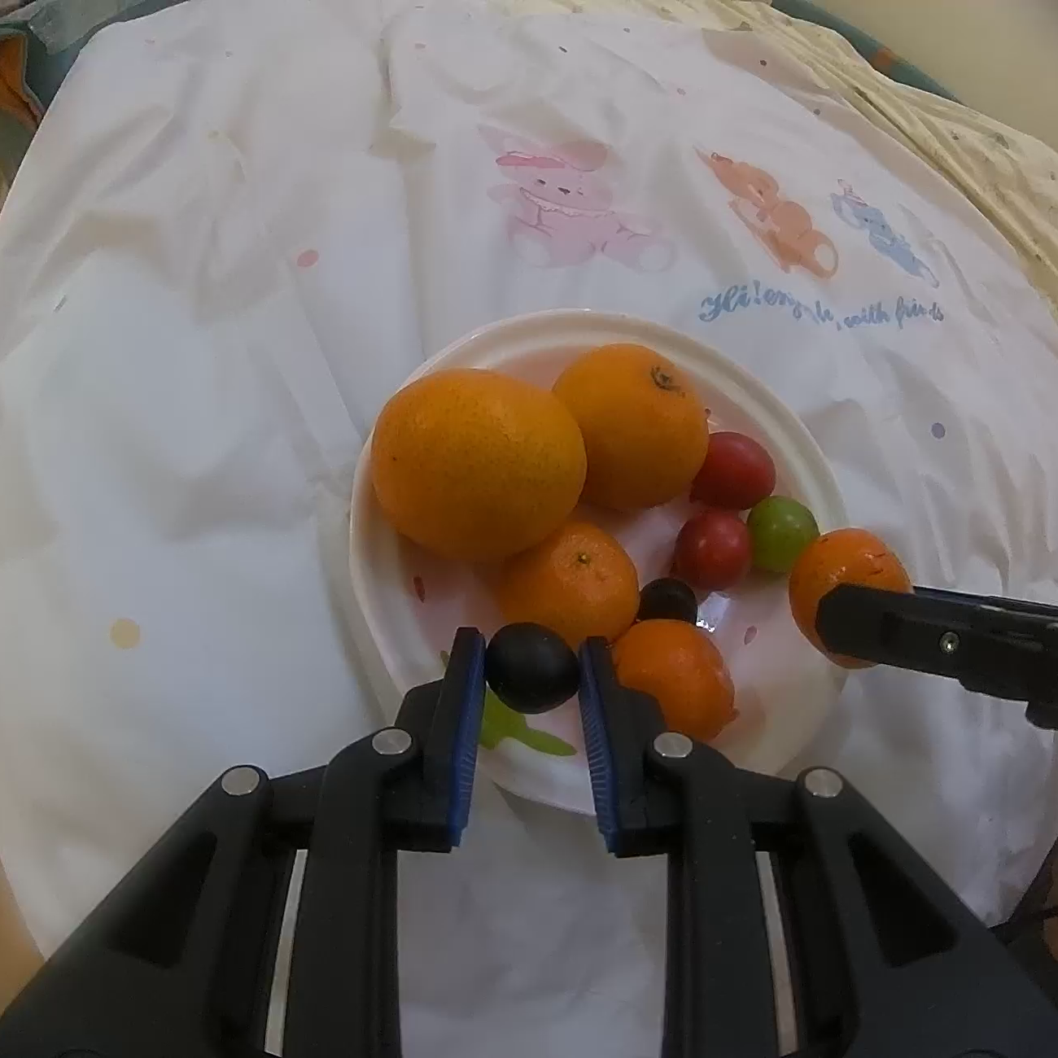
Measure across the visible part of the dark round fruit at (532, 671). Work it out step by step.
Actual span ≈ 2.2 cm
Opposite edges: (532, 622), (532, 713)
Span in pixels = 713 - 622 = 91 px
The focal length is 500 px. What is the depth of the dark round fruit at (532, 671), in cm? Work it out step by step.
Depth = focal length · actual span / span in pixels = 500 · 2.2 / 91 = 12.1 cm
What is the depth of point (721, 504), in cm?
19.4
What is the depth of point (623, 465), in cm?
16.1
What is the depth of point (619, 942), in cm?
12.8
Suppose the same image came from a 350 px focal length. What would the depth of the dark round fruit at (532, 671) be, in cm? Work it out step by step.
Depth = focal length · actual span / span in pixels = 350 · 2.2 / 91 = 8.5 cm
